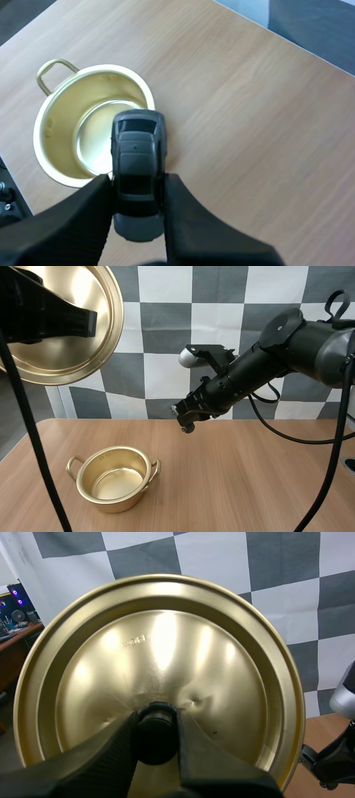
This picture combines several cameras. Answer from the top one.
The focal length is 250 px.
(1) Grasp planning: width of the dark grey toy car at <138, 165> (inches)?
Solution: 0.9 inches
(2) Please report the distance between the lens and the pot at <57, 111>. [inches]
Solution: 13.8 inches
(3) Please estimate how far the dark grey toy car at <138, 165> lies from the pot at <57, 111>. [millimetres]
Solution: 287 millimetres
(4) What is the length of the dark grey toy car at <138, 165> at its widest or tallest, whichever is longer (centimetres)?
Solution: 6.1 centimetres
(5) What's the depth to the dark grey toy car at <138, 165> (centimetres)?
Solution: 10.4 centimetres
